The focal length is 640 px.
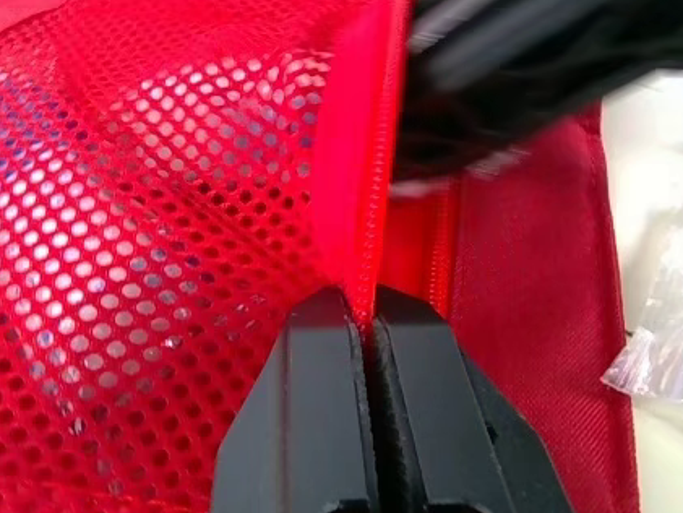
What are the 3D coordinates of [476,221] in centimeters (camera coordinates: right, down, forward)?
(2.8, -0.7, 13.7)

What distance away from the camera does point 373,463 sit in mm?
63

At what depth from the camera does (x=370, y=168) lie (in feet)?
0.339

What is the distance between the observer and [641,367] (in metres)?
0.135

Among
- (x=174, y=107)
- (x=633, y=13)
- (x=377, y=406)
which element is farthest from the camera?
(x=174, y=107)

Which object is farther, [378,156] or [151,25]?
[151,25]

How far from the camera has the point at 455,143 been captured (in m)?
0.117

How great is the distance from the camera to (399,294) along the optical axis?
0.292 ft

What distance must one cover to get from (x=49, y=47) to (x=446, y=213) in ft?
0.357

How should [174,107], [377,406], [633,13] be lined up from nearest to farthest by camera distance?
[377,406] → [633,13] → [174,107]

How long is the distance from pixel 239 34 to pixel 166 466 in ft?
0.346

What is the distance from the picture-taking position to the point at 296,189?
0.412ft

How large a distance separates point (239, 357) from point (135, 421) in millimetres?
20

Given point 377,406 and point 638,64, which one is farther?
point 638,64

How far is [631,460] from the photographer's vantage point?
0.418 ft

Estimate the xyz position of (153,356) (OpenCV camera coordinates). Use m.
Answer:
(-0.033, 0.018, 0.110)

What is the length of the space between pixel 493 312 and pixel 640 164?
2.48 inches

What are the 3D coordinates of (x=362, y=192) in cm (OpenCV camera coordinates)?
(0.3, -1.0, 10.3)

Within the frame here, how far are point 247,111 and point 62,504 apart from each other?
0.086 meters

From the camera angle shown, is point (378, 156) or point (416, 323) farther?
point (378, 156)

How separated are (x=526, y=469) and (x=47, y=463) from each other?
0.076m

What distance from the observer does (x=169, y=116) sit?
14.0 cm

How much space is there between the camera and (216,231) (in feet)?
0.407
